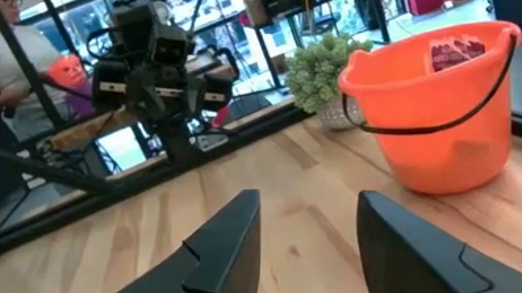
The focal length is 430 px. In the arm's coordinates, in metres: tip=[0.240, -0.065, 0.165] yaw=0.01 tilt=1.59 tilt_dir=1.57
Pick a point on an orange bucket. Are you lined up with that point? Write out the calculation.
Orange bucket: pixel (437, 113)
Going straight down, the gripper lands: below the picture
Error right in the picture ≈ 0.098 m
Error up in the picture ≈ 0.240 m
Picture right, in the arm's axes = (cos(yaw), sin(yaw)) = (cos(0.01), sin(0.01)) = (1.000, 0.010)
Picture up, in the arm's axes = (-sin(yaw), cos(yaw)) = (-0.010, 1.000)
Move = error right * picture right + error up * picture up = 0.098 * (1.000, 0.010) + 0.240 * (-0.010, 1.000) = (0.096, 0.241) m
New position = tip + move = (0.240, -0.065) + (0.096, 0.241) = (0.336, 0.176) m
Length of the move = sqrt(0.096^2 + 0.241^2) = 0.259 m
Lined up (within 0.02 m)? 0.259 >= 0.02, so no
